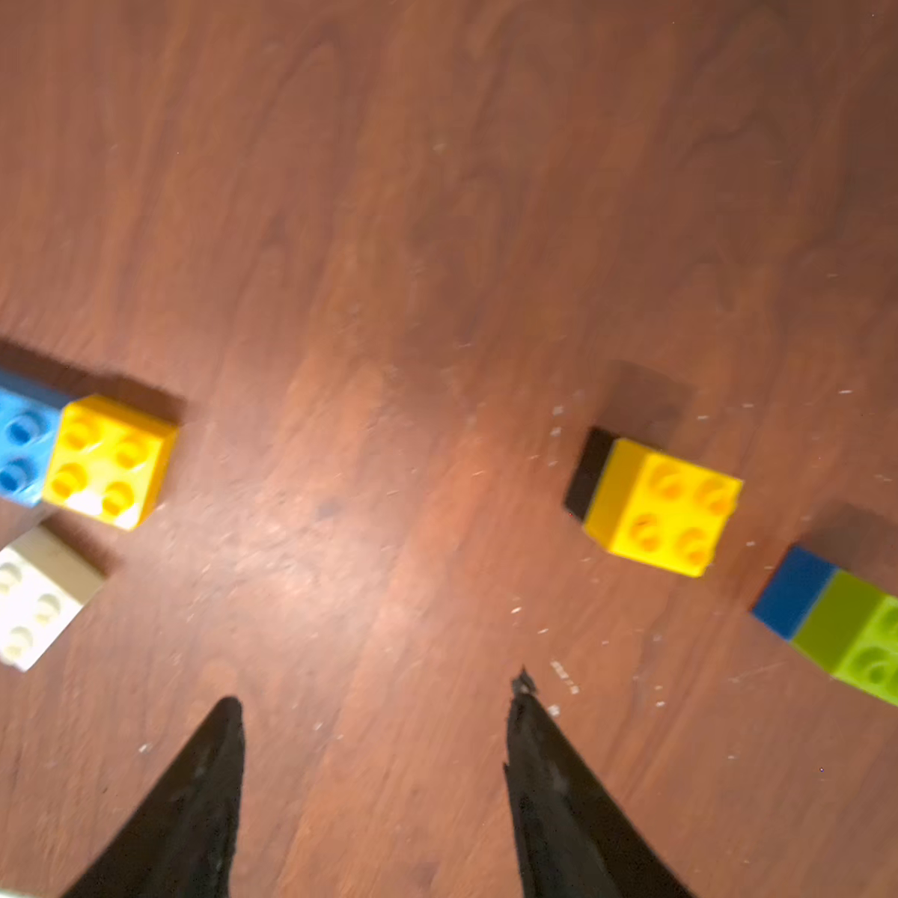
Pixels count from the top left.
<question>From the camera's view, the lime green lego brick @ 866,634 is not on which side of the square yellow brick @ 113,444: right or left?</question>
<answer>left</answer>
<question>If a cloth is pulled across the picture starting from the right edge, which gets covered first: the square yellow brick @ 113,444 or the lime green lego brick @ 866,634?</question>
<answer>the lime green lego brick</answer>
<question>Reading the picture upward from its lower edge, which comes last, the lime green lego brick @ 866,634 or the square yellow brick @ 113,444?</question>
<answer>the square yellow brick</answer>
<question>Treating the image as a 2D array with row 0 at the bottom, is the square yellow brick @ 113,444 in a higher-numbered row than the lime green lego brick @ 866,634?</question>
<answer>yes</answer>
